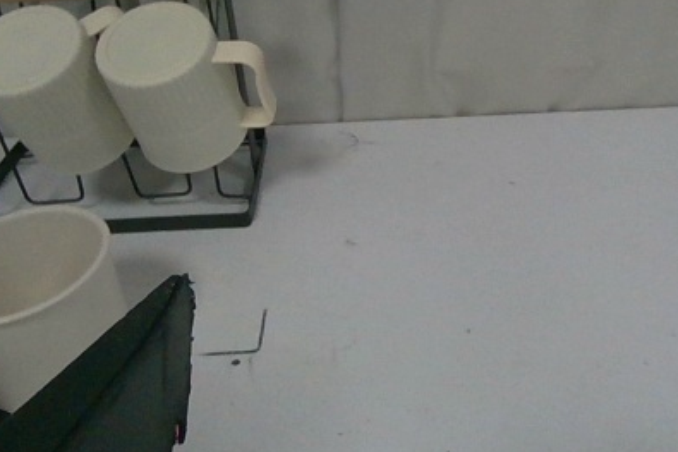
The remaining forward travel before the fingers are even with the cup at pixel (x=23, y=293) is 22.7 centimeters.
From the hand's current position, the cup at pixel (x=23, y=293) is to the left.
Horizontally, the small white mug at pixel (x=31, y=69) is offset from the gripper to the left.
On the wrist cam picture, the cup at pixel (x=23, y=293) is away from where the fingers aim, vertically, by 22.3 centimeters down.
The axial distance from the jaws to the small white mug at pixel (x=31, y=69) is 29.8 centimeters.
